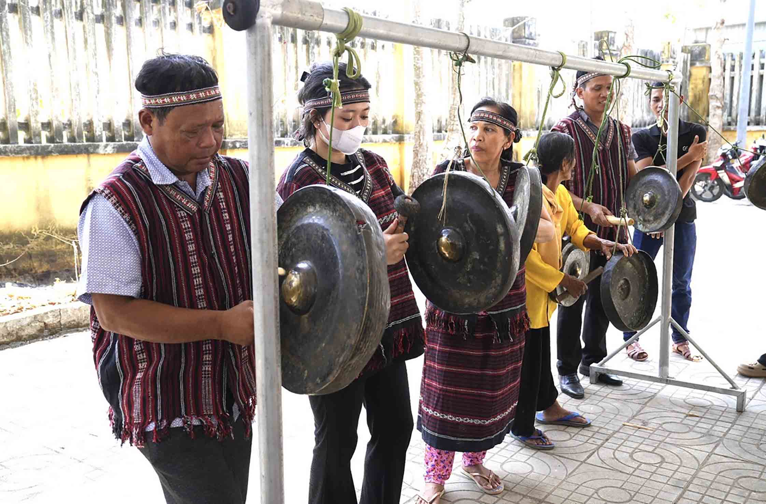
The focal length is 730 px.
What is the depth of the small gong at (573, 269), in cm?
374.2
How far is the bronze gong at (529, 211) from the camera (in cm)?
251.6
